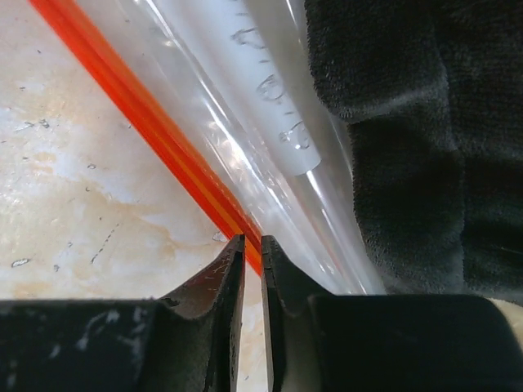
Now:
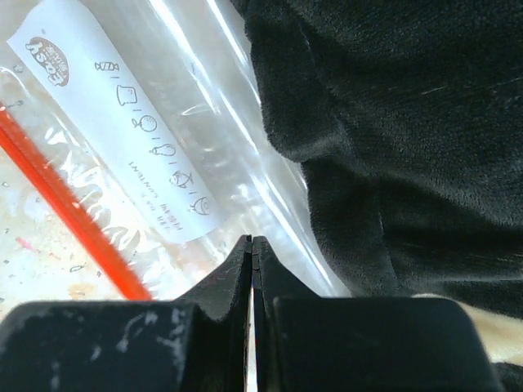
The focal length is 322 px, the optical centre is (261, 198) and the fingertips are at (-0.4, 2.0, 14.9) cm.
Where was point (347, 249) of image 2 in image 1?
[409, 246]
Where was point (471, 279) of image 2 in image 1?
out of view
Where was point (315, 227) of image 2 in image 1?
[363, 213]
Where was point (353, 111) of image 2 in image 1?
[486, 52]
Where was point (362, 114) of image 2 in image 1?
[503, 58]
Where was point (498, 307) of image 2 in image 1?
out of view
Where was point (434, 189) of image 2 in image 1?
out of view
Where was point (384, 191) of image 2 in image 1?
[479, 174]
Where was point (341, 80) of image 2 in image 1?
out of view
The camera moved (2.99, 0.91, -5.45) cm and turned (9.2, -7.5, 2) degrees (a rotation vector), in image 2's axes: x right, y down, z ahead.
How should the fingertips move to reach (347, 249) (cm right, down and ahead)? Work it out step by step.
Same point in image 1: (409, 246)
Lens distortion: small
Corrected for the turn = (409, 246) rotated by (-9.2, 7.5, -2) degrees = (474, 300)
Disparity in x = 474 - 347 = 127 px
Pixels from centre = 474 - 261 = 213 px
Depth = (focal length * move right - pixels from centre * move ahead) / disparity = (322 * 2.99 - 213 * (-5.45)) / 127 = (962.78 - (-1160.85)) / 127 = 2123.63 / 127 = 16.7 cm
Right of the camera = (x - centre x) * depth / focal length = (347 - 261) * 16.7 / 322 = 4.5 cm
Down from the camera = (y - centre y) * depth / focal length = (249 - 198) * 16.7 / 322 = 2.6 cm
From the fingertips = (right, down, depth) - fingertips = (4.5, 2.6, 16.7) - (-0.4, 2.0, 14.9) = (4.9, 0.6, 1.8) cm
Between the fingers? maybe
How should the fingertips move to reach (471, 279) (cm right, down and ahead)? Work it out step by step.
Same point in image 1: out of view, so can't triangulate
Estimated depth ≈ 13.4 cm
Right of the camera ≈ 8.9 cm
Down from the camera ≈ 3.4 cm
From the fingertips = (right, down, depth) - fingertips = (8.9, 3.4, 13.4) - (-0.4, 2.0, 14.9) = (9.3, 1.4, -1.5) cm
Between the fingers? no
